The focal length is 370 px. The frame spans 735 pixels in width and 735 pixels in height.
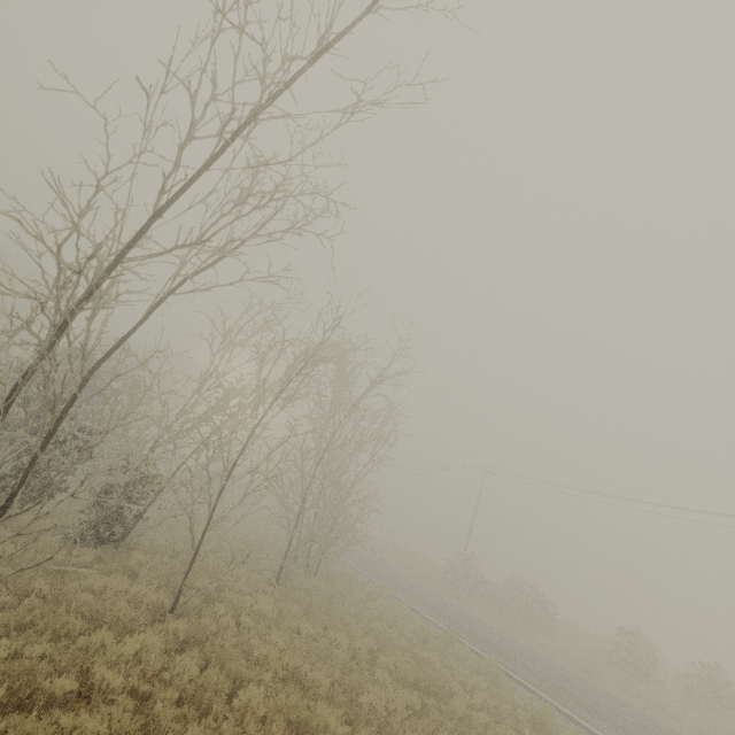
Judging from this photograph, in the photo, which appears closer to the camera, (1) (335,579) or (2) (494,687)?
(2) (494,687)

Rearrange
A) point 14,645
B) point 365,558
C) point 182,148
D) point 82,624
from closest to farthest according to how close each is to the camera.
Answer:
1. point 182,148
2. point 14,645
3. point 82,624
4. point 365,558

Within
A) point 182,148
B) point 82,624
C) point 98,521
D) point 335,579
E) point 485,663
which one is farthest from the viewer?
point 335,579

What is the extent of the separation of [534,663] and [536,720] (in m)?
8.07

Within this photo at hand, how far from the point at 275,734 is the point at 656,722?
1787 cm

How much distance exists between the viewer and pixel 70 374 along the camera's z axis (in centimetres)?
1593

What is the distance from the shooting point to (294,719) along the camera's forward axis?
6492 millimetres

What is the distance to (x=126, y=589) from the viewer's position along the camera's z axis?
9562mm

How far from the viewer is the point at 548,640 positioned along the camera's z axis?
75.7 feet

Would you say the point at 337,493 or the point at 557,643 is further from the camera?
the point at 557,643

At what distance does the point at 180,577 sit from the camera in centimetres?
1181

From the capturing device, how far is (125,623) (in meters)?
8.16

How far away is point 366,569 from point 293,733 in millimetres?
22434

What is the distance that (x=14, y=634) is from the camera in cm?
662

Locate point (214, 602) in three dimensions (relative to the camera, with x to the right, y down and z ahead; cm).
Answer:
(-467, 716, 1120)

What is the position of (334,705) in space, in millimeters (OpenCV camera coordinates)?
(-693, 7161, 7781)

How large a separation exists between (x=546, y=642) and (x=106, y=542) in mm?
25455

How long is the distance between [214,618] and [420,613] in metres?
13.2

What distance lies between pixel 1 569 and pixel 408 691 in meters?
9.86

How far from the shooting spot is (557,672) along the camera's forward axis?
17.0 metres

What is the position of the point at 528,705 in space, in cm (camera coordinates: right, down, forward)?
(490, 1027, 1116)

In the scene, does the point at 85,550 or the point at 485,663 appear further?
the point at 485,663
